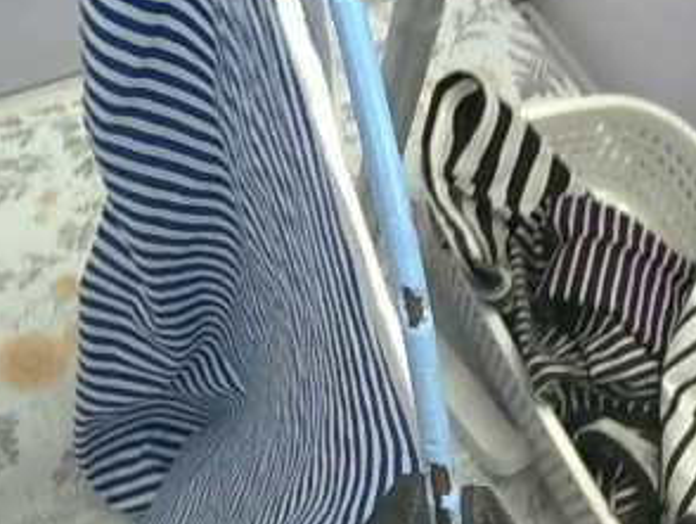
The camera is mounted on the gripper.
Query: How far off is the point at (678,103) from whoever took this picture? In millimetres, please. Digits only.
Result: 799
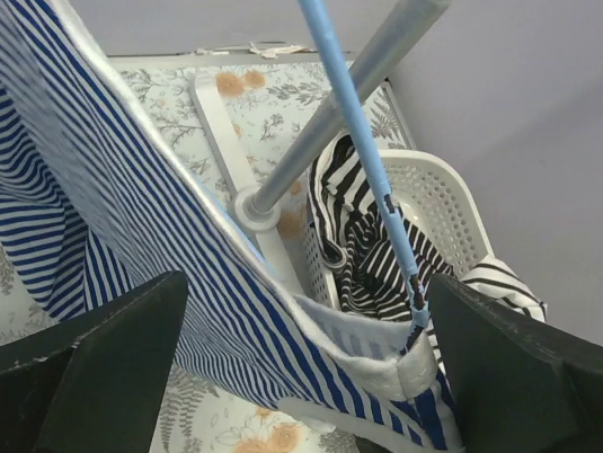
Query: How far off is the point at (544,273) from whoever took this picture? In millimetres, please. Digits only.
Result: 581
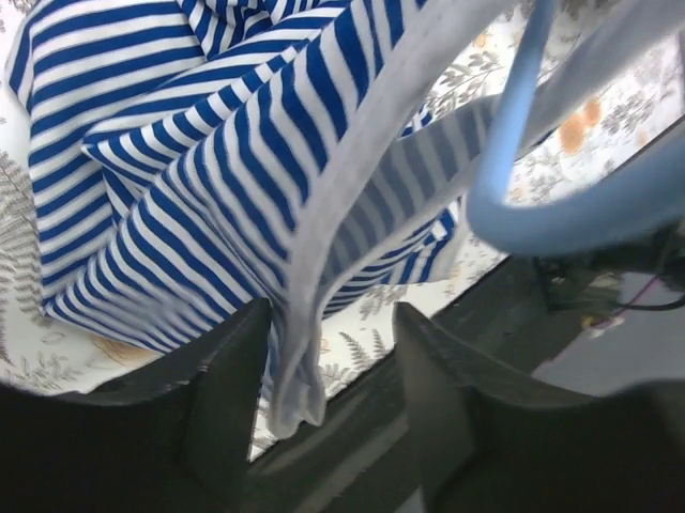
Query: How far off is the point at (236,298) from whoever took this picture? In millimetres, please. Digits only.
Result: 163
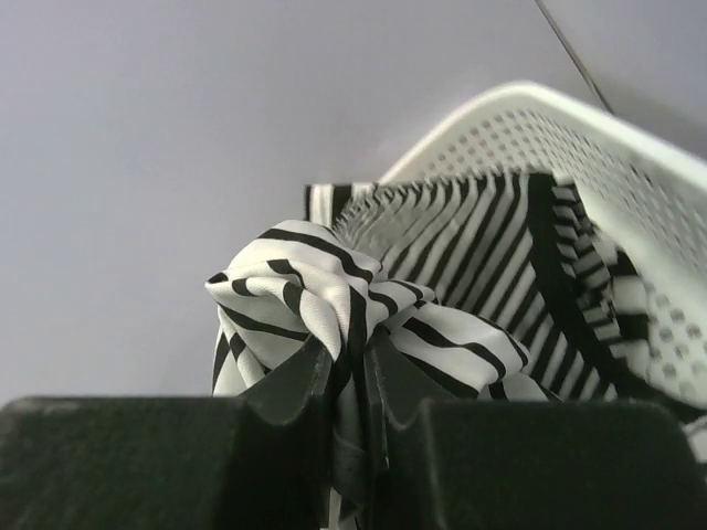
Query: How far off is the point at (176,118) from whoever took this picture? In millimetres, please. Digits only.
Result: 372
